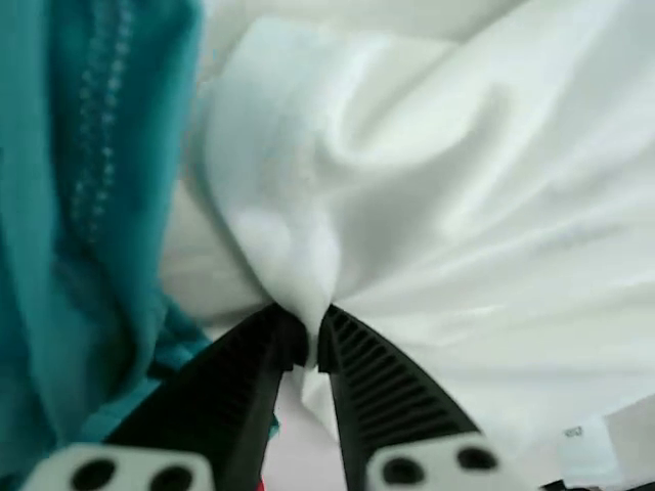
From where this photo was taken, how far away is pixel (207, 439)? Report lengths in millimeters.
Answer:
around 98 millimeters
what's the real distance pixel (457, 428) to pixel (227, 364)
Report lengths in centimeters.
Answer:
around 5.9 centimeters
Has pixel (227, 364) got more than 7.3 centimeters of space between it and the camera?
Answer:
yes
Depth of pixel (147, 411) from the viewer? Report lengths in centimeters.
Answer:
around 10.4 centimeters
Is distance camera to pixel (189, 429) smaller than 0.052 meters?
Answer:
no
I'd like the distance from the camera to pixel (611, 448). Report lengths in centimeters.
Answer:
around 22.1 centimeters
